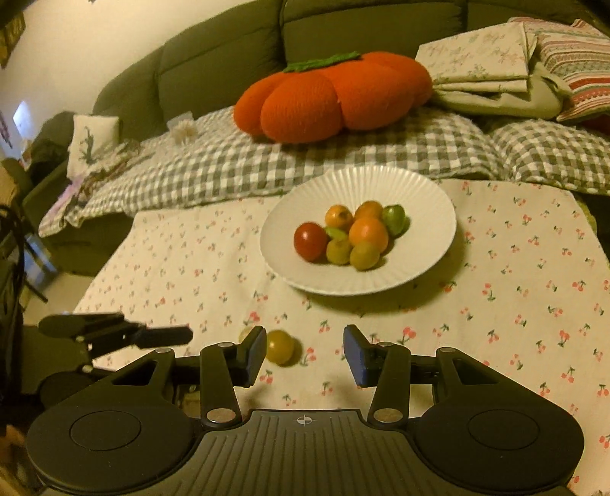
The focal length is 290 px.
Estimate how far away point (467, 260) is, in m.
0.262
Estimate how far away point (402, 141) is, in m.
0.381
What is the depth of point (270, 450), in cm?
4.7
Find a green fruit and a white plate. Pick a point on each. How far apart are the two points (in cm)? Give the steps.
Green fruit: pixel (337, 248), depth ≈ 28.0 cm
White plate: pixel (431, 233), depth ≈ 26.7 cm
Offset across the image ≈ 9.6 cm
Depth offset = 28.0 - 26.7 = 1.3 cm
Straight-line distance = √(offset across the image² + depth offset²) = √(9.6² + 1.3²) = 9.7 cm
